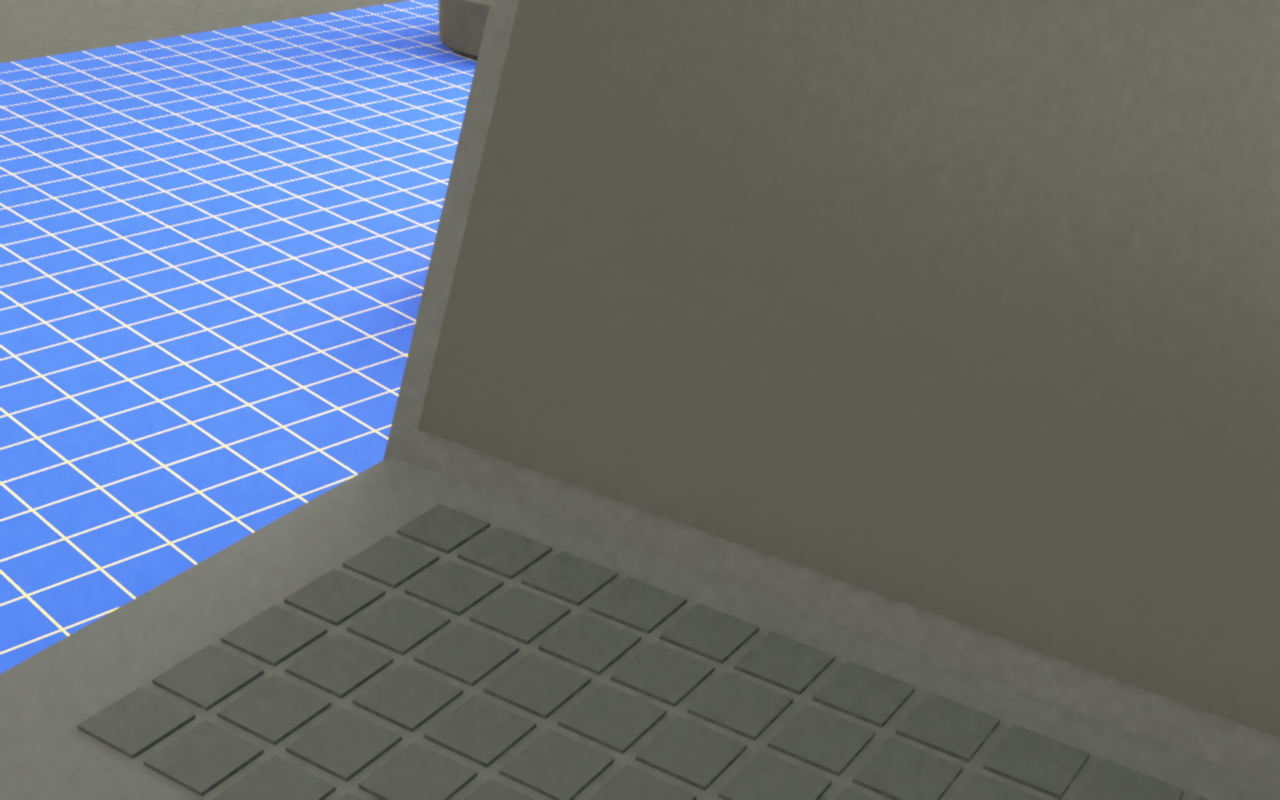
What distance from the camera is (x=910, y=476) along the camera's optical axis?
0.361m

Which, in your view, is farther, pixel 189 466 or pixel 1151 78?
pixel 189 466

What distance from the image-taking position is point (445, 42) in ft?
2.839

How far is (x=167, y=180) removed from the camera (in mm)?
666

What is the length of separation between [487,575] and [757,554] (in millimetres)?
63

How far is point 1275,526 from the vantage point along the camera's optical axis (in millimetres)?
323

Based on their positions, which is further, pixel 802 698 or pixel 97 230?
pixel 97 230

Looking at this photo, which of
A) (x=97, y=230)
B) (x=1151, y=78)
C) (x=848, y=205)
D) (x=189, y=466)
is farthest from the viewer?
(x=97, y=230)

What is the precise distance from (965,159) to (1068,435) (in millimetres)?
64

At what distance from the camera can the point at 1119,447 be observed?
0.339m

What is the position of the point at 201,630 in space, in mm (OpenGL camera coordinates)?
(-96, -50, -359)

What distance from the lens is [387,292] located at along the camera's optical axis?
1.860 feet

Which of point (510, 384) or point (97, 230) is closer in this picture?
point (510, 384)

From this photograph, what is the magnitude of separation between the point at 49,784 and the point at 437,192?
38.7cm

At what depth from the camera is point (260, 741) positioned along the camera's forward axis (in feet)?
1.066

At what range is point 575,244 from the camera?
406 mm

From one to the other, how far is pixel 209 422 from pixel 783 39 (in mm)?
204

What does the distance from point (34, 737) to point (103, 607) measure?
0.066 metres

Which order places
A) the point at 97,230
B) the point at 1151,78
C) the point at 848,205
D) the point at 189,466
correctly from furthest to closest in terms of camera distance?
the point at 97,230
the point at 189,466
the point at 848,205
the point at 1151,78

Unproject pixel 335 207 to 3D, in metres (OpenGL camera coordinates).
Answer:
(-0.119, 0.075, -0.643)

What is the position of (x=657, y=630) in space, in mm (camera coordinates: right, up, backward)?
(4, -51, -364)

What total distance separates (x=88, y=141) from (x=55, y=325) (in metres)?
0.203

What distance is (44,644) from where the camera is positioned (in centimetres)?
37.3
